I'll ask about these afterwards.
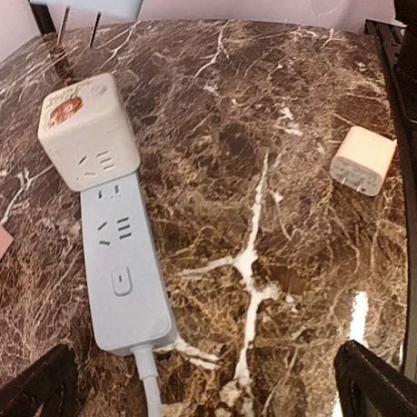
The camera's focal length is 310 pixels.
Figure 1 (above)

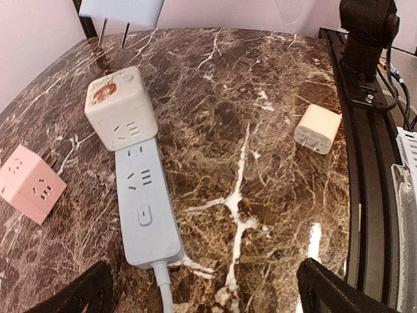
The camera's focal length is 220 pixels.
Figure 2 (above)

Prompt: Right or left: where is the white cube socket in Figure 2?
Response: Left

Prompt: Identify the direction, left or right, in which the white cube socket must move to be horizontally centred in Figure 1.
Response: Right

